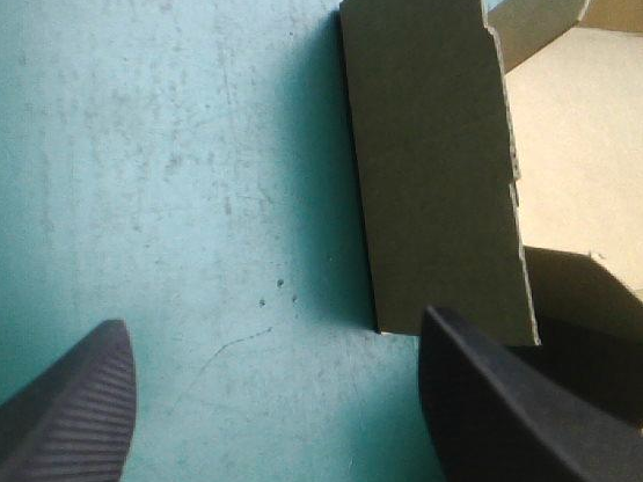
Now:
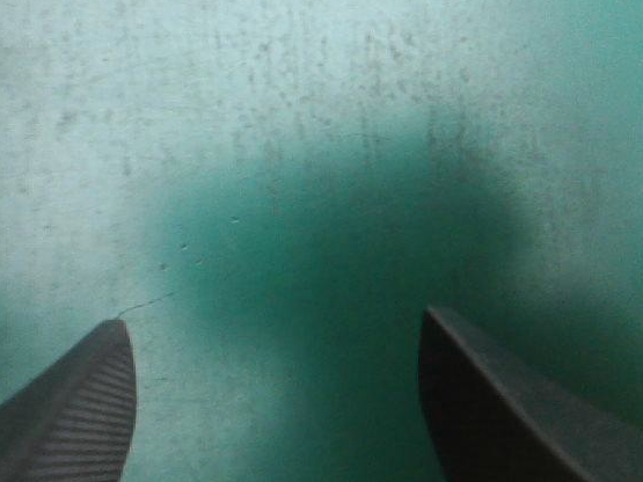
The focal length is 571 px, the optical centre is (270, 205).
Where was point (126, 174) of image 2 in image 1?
[227, 213]
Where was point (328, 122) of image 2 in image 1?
hidden
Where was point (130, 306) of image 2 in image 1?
[232, 340]
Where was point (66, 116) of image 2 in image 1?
[173, 159]
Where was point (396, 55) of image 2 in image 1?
hidden
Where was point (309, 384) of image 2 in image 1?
[406, 425]
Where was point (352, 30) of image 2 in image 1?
hidden
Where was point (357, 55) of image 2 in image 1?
hidden
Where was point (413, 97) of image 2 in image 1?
hidden
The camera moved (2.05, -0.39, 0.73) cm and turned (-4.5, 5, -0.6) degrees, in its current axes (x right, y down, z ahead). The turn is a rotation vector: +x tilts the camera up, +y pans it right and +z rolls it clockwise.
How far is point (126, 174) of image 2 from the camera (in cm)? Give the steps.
Match in image 1: (227, 213)
Lens distortion: small
With the camera's turn undone = (227, 213) rotated by (4.5, -5, 0.6) degrees = (176, 167)
Parallax in x = 176 - 126 = 50 px
Pixels from centre = 176 - 270 = -94 px
Depth = (focal length * move right - pixels from centre * move ahead) / parallax = (571 * 2.05 - (-94) * 0.73) / 50 = (1170.55 - (-68.62)) / 50 = 1239.17 / 50 = 24.8 cm
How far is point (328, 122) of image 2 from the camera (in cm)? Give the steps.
Match in image 1: hidden, so can't triangulate
Estimated depth ~ 30.4 cm
